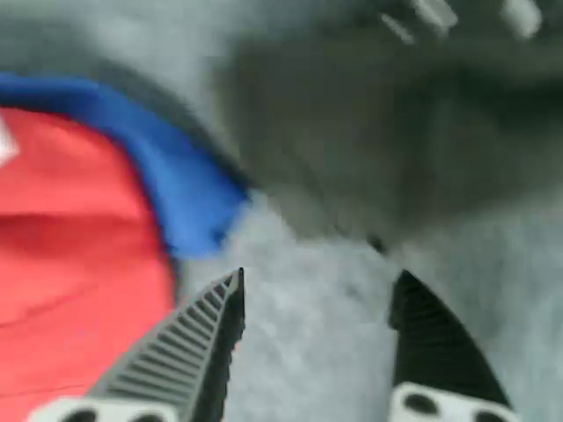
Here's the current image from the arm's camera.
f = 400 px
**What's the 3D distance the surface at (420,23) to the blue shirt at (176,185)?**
About 4.6 in.

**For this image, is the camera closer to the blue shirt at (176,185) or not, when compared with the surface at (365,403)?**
Yep.

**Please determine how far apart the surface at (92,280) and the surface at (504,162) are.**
About 7.4 in.

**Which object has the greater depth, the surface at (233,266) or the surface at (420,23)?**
The surface at (233,266).

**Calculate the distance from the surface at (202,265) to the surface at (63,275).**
About 2.4 in.

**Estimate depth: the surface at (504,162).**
About 7.1 in.

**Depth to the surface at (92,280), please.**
About 6.6 in.

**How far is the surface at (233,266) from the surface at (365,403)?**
About 4.6 in.

